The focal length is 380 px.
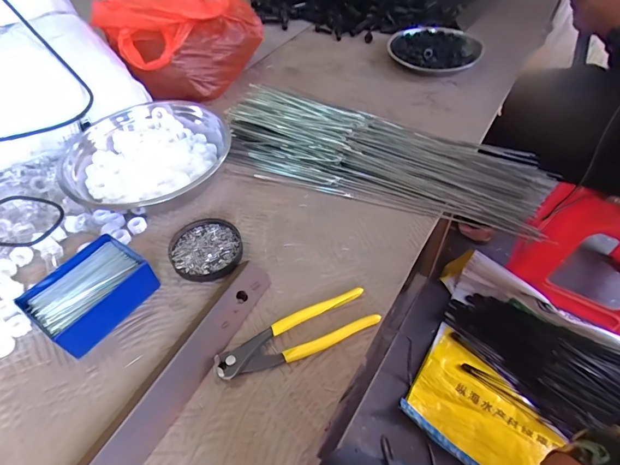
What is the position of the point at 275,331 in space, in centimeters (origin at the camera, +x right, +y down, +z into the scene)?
(-3.4, 10.0, 38.0)

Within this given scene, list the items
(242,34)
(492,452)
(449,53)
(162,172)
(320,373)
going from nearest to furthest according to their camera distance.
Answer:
(320,373) → (162,172) → (242,34) → (449,53) → (492,452)

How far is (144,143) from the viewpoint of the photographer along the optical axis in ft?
1.849

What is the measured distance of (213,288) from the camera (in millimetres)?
426

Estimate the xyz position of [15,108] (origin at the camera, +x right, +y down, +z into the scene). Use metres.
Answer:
(-0.397, -0.167, 0.506)

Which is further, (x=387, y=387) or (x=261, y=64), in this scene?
(x=387, y=387)

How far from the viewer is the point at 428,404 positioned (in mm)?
1074

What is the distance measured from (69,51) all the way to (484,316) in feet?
4.241

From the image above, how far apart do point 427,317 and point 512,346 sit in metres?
0.265

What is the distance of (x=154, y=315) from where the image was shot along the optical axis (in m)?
0.410

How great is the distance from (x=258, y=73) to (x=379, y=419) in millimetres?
942

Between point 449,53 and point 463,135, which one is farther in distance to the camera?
point 449,53

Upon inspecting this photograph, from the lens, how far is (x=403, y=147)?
55.6 cm

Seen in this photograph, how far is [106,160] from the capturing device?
1.785 ft

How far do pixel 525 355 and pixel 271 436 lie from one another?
1.101 metres

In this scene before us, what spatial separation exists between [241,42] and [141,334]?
540 mm

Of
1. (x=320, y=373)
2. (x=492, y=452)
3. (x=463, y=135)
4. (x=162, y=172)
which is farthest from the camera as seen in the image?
(x=492, y=452)

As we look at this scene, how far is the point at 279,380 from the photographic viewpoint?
1.177 ft

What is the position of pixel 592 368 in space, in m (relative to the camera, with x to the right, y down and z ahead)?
(0.837, 0.403, 1.114)

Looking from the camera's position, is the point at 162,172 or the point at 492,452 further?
the point at 492,452

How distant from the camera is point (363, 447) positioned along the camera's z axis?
1.010 m

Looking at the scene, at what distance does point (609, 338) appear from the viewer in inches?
45.30

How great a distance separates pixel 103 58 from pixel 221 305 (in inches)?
17.91
